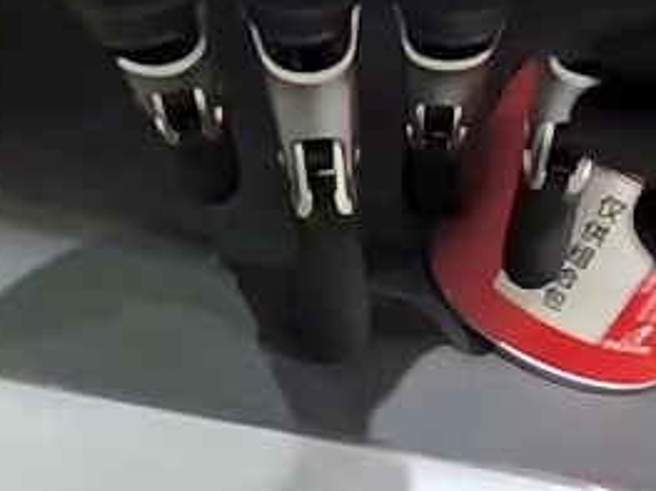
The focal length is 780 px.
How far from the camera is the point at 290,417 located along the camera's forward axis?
0.139 m

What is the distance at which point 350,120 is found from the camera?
0.488 feet

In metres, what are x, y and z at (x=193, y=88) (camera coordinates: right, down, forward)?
(-0.023, -0.027, 0.143)

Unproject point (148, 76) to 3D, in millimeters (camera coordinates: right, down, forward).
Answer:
(-30, -28, 138)

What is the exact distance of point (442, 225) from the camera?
16.2 centimetres

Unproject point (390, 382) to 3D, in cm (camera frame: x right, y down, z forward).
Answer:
(1.2, 2.7, 15.0)

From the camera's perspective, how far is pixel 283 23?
0.125 m

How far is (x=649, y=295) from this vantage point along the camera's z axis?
5.54 inches

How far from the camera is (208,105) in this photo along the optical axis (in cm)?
14.8

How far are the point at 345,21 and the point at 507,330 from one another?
2.68 inches

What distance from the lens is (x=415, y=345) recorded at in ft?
0.521

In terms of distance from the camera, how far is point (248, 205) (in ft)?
0.580

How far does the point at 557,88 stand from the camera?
0.133 m
